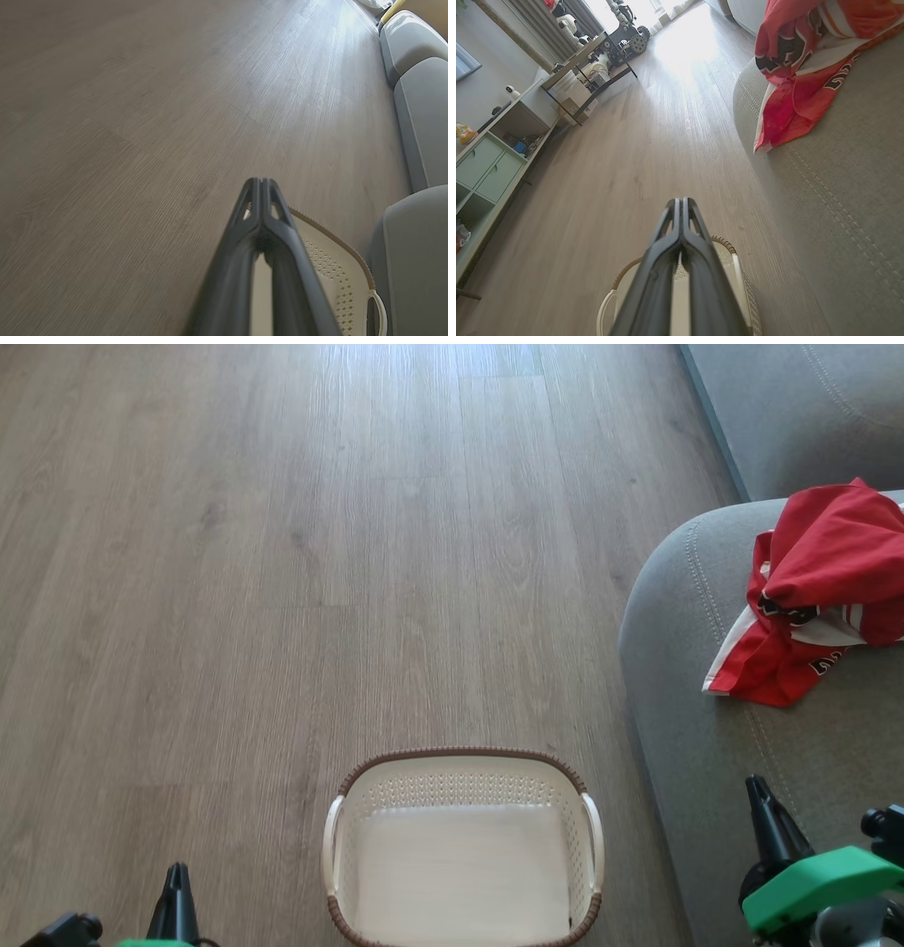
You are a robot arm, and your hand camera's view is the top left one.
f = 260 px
Prompt: depth from camera for the spot at (117, 176)
1. 1138 mm 2. 569 mm
Response: 2

Prompt: The spot at (349, 3) is how far from the camera?
1. 5673 mm 2. 2726 mm 3. 11806 mm
Response: 2

Prompt: Please determine how far apart the spot at (117, 176) and the spot at (289, 11) are.
1. 1626 mm 2. 4434 mm 3. 2685 mm
Response: 1

